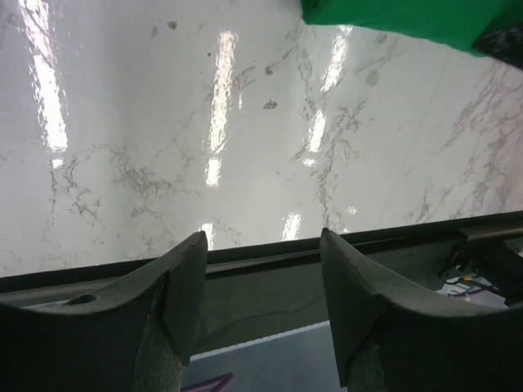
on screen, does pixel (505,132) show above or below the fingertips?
above
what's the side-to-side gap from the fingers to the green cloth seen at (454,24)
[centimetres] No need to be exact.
14cm right
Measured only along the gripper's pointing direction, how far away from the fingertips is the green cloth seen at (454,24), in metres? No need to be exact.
approximately 0.17m
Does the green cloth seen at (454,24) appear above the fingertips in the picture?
yes
